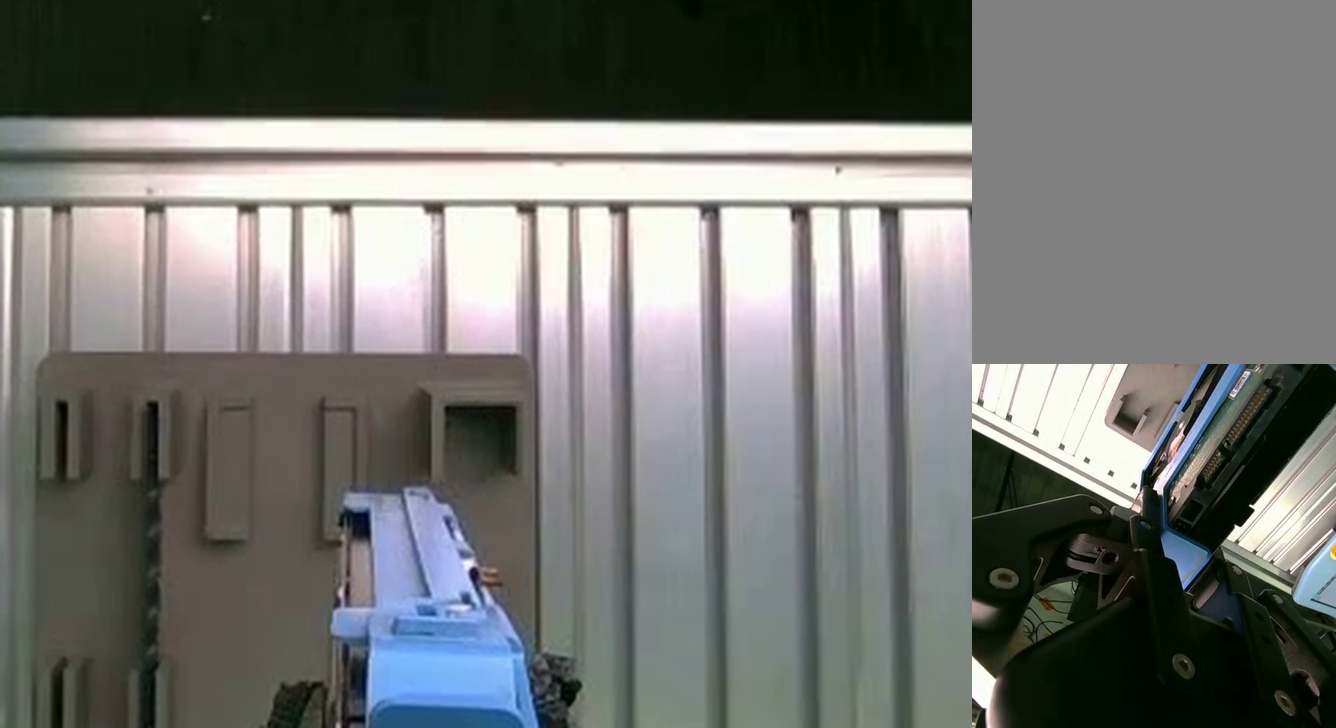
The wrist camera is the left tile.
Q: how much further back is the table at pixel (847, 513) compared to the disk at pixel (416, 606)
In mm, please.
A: 330 mm
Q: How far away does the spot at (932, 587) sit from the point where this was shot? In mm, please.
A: 496 mm
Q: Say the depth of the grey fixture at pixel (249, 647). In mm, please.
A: 444 mm
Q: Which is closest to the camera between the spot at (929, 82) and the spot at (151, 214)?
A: The spot at (151, 214)
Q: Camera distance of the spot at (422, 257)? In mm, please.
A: 460 mm
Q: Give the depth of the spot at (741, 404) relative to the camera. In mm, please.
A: 482 mm
